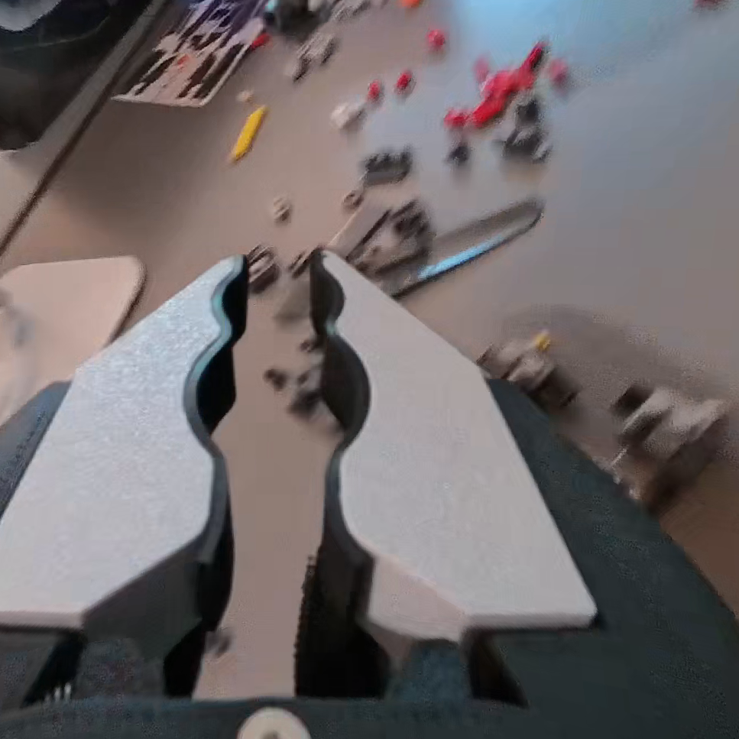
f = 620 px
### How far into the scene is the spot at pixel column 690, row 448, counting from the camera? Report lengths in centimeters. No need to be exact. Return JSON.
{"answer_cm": 17}

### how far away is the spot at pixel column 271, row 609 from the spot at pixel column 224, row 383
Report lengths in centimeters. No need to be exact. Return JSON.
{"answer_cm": 13}

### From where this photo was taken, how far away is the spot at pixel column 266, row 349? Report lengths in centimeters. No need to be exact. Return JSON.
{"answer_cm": 27}

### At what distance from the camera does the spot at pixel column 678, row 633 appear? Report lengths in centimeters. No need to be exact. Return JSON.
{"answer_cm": 7}

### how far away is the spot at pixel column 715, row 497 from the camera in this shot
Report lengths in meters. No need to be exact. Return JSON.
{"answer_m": 0.18}

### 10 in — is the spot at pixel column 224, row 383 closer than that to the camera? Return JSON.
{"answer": true}

